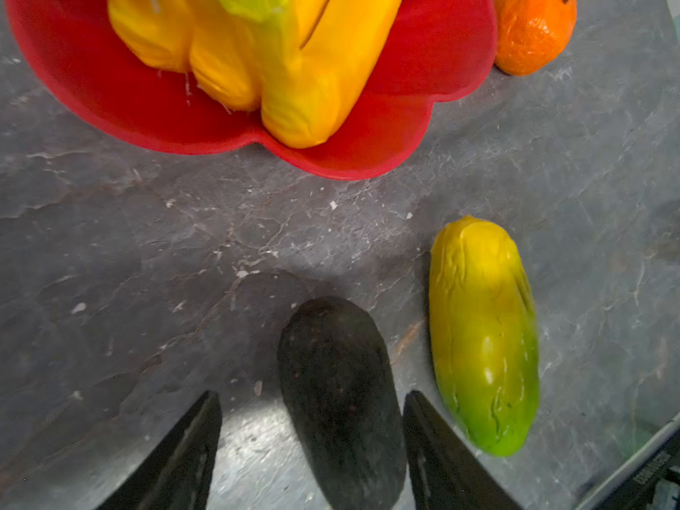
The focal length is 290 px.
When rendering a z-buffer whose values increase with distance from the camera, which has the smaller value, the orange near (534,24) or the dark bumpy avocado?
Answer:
the dark bumpy avocado
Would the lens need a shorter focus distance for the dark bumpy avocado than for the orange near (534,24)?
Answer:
yes
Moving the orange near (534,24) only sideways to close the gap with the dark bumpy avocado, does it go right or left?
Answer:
left
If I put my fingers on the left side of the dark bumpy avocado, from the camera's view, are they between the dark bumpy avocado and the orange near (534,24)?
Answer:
no
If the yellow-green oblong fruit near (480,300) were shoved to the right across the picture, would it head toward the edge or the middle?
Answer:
the edge
